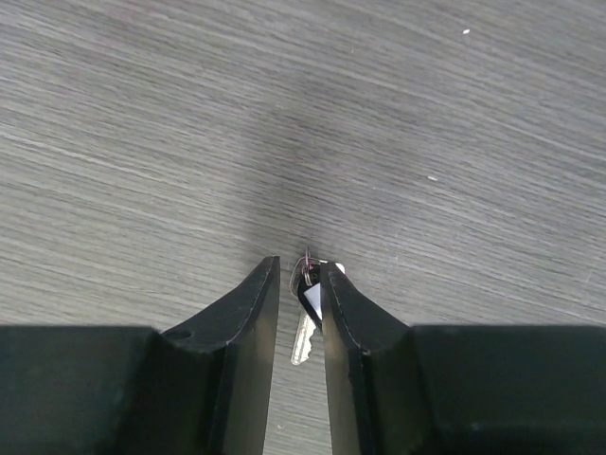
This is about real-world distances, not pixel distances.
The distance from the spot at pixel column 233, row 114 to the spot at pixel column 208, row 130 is 13 mm.
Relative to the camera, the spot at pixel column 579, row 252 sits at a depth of 175 mm.
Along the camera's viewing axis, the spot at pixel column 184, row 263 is 170 mm out.
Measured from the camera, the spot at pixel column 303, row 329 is 175 mm away.
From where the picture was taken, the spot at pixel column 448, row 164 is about 168 mm away.
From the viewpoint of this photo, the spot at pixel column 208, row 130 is 163 mm away.
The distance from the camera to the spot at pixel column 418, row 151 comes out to 166 mm.
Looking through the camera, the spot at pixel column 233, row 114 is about 162 mm away.
